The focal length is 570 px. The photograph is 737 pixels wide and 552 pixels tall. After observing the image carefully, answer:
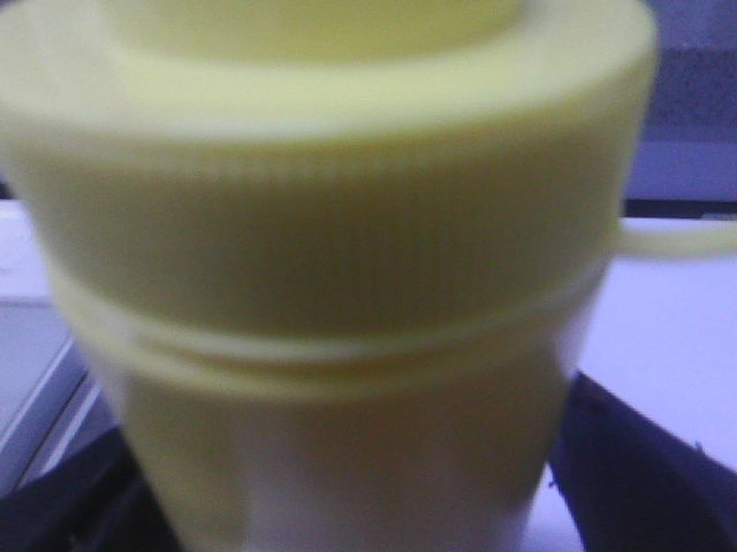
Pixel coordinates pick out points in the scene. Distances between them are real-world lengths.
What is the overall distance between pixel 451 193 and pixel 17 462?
0.491 ft

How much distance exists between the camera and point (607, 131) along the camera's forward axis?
177 millimetres

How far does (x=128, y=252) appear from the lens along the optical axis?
0.131m

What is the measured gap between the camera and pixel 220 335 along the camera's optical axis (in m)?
0.124

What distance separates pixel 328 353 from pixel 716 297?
23.2 centimetres

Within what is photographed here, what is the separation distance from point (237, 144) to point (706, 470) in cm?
9.8

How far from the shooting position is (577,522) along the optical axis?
10.3 centimetres

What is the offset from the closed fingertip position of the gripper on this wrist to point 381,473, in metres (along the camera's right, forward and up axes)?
(0.000, -0.021, -0.003)

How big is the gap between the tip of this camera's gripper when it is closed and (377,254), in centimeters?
3.4

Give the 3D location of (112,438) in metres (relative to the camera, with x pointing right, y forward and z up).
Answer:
(-0.040, 0.090, -0.028)

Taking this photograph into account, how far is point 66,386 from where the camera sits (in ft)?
0.623

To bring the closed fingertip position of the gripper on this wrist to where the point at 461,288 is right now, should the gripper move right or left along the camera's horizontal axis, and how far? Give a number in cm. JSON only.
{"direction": "right", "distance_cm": 1.9}

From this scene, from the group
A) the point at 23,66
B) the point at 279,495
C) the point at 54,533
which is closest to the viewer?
the point at 54,533

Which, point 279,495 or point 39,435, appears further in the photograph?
point 39,435

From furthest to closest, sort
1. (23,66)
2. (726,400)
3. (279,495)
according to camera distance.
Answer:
(726,400)
(23,66)
(279,495)

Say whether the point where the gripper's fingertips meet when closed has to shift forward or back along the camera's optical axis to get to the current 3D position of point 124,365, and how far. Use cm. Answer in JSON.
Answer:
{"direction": "forward", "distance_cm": 2.3}

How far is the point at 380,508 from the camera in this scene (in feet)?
0.306

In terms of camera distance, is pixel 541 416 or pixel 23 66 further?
pixel 23 66

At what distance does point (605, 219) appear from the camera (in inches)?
8.15

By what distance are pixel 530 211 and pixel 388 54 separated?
5.3 centimetres

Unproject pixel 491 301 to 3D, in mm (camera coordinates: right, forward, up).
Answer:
(30, 134, -9)

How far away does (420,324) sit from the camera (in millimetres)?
126

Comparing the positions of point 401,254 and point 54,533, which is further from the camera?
point 401,254

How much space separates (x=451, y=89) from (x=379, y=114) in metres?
0.025

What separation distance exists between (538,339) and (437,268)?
0.038m

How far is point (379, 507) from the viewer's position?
9.3cm

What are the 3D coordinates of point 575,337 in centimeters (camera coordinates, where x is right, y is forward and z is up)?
(6.2, 16.9, -2.2)
